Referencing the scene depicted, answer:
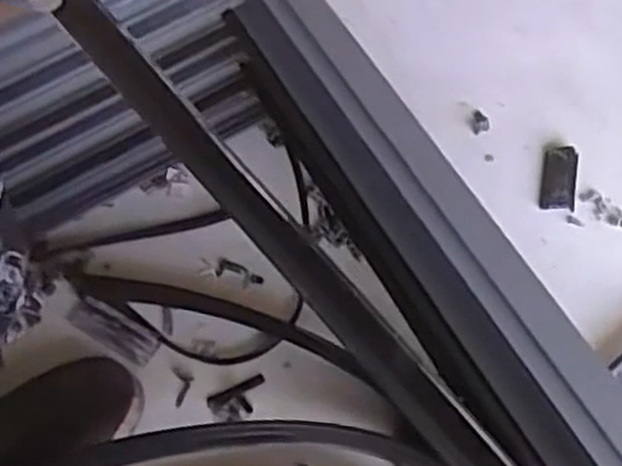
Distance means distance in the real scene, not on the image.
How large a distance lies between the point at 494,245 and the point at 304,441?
0.898 feet

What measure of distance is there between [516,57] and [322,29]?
32.3 centimetres

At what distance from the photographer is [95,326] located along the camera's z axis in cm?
78.2

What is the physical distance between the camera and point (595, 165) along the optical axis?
780 millimetres

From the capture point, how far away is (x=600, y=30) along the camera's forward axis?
2.790 ft

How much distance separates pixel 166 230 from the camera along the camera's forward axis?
0.82 m

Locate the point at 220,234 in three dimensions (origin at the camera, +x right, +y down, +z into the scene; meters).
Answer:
(-0.083, 0.002, 0.795)

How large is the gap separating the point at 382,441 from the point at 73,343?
0.33 metres

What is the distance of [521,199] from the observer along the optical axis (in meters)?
0.78

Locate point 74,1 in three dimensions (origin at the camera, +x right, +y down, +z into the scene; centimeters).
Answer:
(-13.7, -13.6, 50.8)

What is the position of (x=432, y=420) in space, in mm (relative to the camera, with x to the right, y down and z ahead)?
(96, 148, 632)

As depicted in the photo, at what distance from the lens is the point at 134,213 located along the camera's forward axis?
2.846 ft

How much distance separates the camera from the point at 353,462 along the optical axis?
678 mm

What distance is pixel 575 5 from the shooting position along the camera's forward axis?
87.6 centimetres

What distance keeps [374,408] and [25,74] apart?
0.39m

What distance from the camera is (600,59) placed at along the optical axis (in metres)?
0.83
